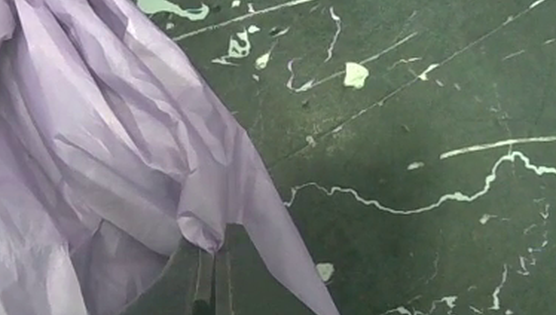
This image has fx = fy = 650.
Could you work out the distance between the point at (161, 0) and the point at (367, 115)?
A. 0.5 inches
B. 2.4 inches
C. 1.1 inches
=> B
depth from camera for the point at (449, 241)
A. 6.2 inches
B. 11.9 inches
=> A
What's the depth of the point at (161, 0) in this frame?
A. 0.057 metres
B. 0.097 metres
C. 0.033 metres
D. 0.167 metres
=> D
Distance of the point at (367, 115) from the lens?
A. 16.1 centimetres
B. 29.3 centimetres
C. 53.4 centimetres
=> A
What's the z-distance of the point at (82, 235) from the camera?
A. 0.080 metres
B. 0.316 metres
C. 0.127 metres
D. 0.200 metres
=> C
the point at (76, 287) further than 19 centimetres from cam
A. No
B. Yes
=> A
